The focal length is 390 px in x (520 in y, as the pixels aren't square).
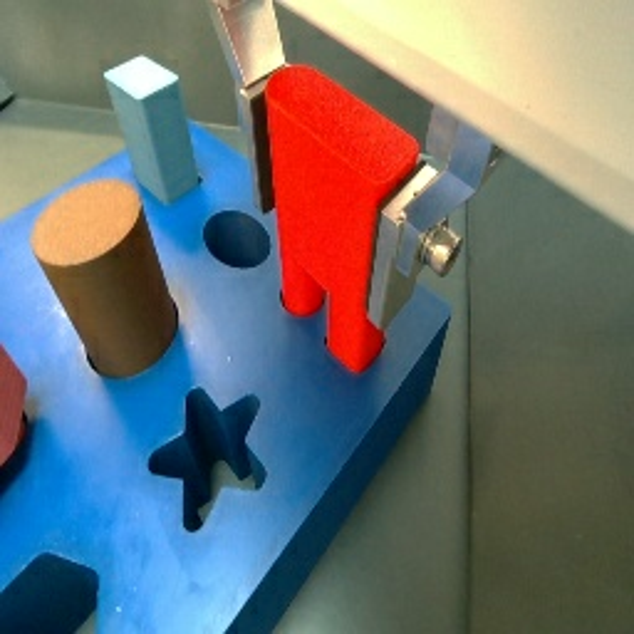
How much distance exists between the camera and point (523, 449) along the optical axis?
16.9 cm

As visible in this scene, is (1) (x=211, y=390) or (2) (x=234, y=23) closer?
(2) (x=234, y=23)

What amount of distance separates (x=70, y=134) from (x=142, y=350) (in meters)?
0.32

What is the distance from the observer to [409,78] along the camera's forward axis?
0.08m

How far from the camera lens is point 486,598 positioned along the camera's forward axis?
15.3cm

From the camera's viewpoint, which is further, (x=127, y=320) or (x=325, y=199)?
(x=127, y=320)

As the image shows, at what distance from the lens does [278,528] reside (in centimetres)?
13.4

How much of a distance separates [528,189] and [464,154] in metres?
0.19

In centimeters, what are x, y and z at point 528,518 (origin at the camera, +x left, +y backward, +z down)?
(-8.8, -15.4, 6.1)

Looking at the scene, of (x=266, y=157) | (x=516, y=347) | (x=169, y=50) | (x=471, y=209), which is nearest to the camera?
(x=266, y=157)

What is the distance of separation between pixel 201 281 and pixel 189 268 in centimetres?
1.0

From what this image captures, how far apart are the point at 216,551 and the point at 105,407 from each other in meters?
0.07

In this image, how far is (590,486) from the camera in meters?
0.14

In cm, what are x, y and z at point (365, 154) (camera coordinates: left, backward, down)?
(-1.6, -11.0, -3.5)

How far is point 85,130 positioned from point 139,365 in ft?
1.03

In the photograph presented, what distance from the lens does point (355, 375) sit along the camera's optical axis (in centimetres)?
16.8

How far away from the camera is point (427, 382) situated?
8.03 inches

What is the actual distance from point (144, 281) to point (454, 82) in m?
0.13

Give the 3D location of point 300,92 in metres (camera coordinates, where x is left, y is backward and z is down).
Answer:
(0.003, -0.124, -0.054)

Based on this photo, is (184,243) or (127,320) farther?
(184,243)

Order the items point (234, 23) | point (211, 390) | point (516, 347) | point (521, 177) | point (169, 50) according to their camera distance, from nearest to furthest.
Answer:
point (234, 23) < point (211, 390) < point (516, 347) < point (521, 177) < point (169, 50)

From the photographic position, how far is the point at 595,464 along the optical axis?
0.471 ft

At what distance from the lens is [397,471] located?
19.5cm
